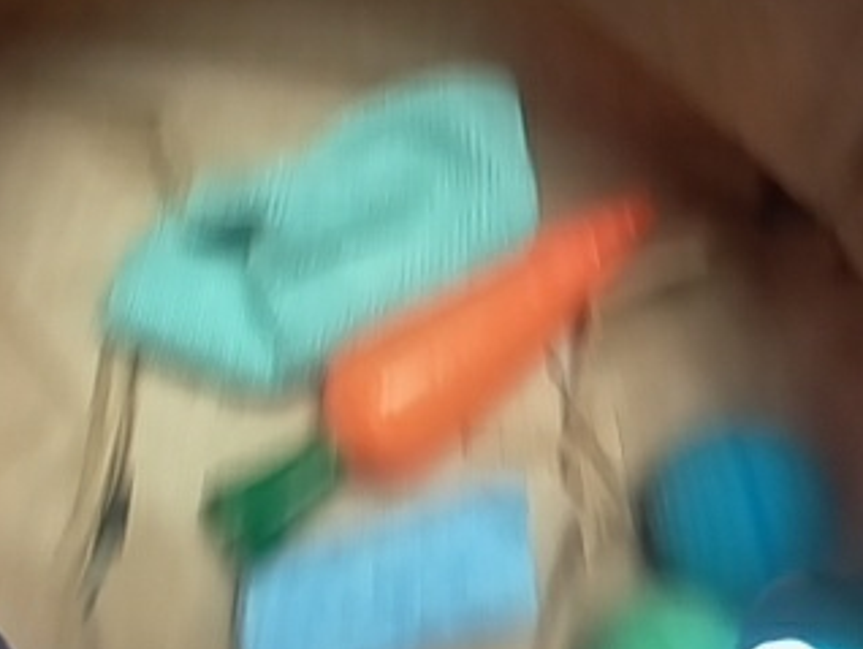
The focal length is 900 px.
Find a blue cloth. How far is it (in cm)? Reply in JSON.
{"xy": [351, 609], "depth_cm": 18.2}
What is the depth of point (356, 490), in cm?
19.8
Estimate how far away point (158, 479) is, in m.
0.20
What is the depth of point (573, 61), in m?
0.21
